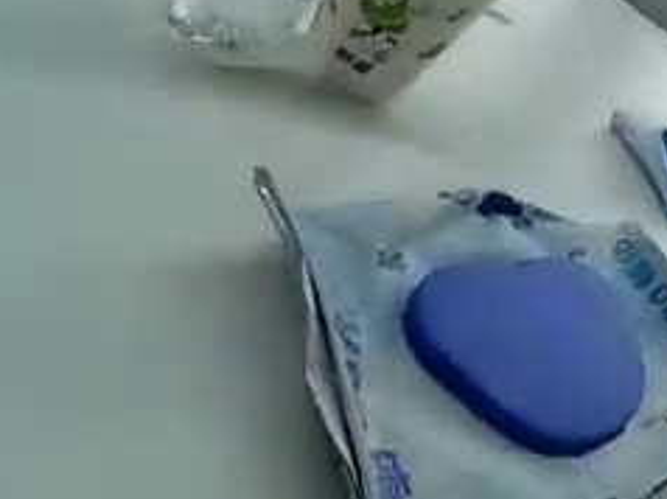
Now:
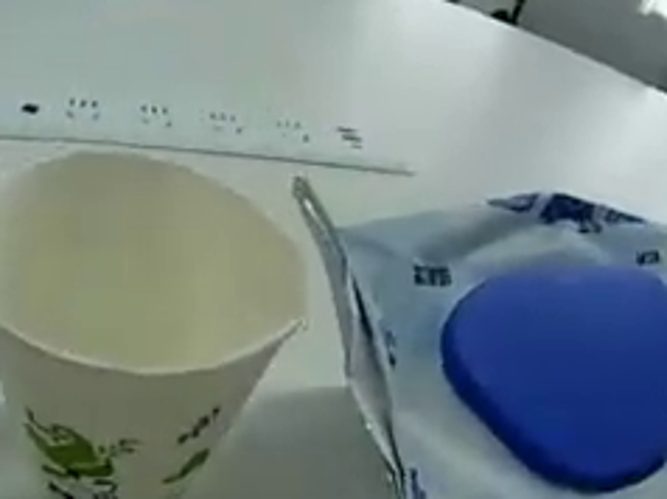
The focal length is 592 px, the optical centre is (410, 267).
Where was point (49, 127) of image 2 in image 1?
out of view
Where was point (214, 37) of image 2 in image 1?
out of view
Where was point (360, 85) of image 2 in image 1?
out of view
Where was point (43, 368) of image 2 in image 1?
out of view
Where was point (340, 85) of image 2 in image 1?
out of view
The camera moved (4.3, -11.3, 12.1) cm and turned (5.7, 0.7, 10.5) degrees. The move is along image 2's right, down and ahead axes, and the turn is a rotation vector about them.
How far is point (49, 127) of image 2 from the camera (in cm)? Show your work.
Same point in image 1: out of view, so can't triangulate
Depth: about 24.9 cm
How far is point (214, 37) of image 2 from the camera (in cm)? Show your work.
Same point in image 1: out of view, so can't triangulate
Depth: about 41.3 cm
